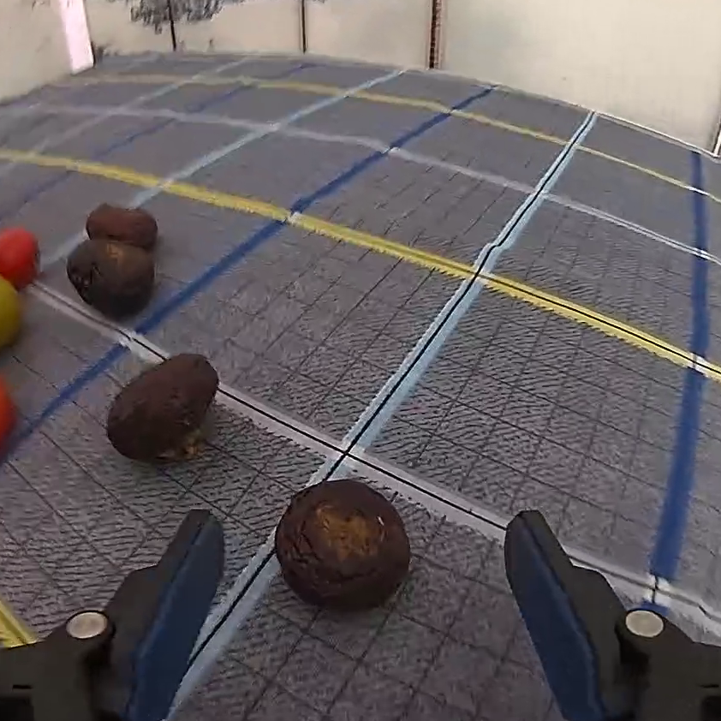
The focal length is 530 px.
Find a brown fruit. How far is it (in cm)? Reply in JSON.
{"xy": [342, 542], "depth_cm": 12.3}
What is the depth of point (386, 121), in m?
0.374
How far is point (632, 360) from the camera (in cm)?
19.6
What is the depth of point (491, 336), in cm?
20.4
